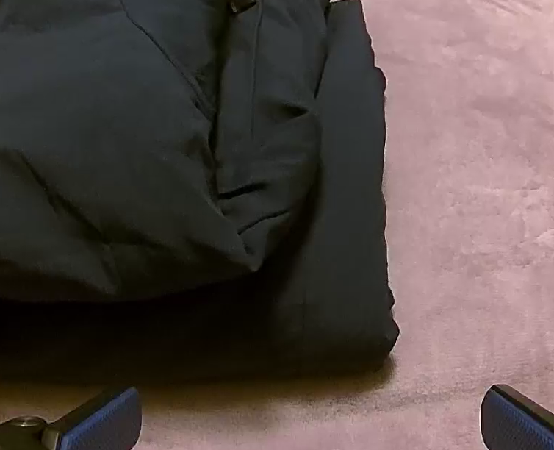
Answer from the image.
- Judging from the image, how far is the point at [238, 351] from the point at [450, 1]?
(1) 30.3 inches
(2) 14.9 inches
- 2
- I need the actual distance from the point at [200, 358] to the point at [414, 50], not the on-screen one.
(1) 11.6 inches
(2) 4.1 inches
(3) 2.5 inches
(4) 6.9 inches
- 1
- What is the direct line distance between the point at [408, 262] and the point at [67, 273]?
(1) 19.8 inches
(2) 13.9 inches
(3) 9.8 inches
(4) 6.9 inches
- 4
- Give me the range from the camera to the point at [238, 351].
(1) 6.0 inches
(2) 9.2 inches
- 2
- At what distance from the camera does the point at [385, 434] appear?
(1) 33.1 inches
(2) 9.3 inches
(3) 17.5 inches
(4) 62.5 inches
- 2
